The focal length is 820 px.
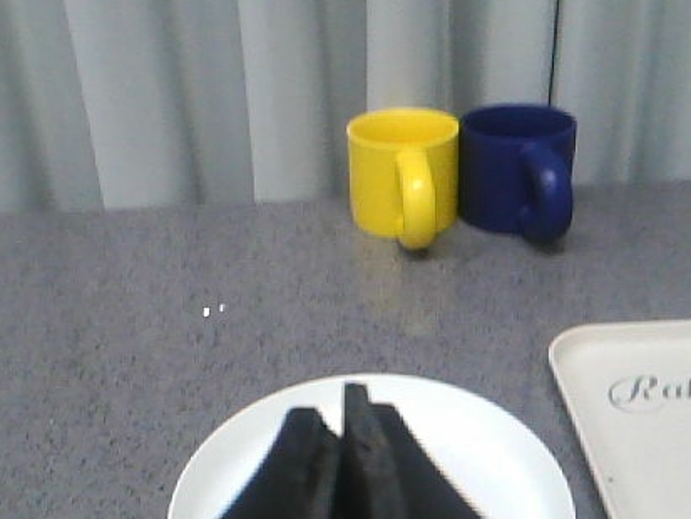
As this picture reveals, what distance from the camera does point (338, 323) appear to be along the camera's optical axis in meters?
0.549

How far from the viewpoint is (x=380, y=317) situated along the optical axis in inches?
21.82

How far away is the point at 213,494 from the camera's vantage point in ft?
1.324

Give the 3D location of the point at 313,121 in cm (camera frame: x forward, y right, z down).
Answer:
(71.1, -2.8, -11.9)

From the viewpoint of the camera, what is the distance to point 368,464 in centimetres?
10.0

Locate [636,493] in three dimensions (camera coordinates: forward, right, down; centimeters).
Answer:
(39.9, 14.1, 11.3)

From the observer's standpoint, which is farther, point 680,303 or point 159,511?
point 680,303

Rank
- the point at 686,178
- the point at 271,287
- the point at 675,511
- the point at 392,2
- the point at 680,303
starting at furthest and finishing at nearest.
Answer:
1. the point at 686,178
2. the point at 392,2
3. the point at 271,287
4. the point at 680,303
5. the point at 675,511

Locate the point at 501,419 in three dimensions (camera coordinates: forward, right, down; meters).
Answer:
(0.425, 0.081, 0.083)

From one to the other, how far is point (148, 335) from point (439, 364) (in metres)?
0.196

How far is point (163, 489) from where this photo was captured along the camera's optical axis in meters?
0.422

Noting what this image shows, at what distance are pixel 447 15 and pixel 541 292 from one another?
0.820 feet

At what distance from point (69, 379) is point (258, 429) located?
14.6cm

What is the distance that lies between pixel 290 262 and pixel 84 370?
179mm

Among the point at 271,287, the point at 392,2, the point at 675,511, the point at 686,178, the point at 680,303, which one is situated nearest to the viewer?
the point at 675,511

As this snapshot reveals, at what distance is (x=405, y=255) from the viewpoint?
0.630m

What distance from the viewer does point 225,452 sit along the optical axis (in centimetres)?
42.2

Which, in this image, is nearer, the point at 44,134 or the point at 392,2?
the point at 392,2

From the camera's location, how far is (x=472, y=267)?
0.606 m

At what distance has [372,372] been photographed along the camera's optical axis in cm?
50.0

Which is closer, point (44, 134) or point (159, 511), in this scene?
point (159, 511)

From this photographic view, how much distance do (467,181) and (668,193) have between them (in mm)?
182

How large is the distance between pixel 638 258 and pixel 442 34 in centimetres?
23.9
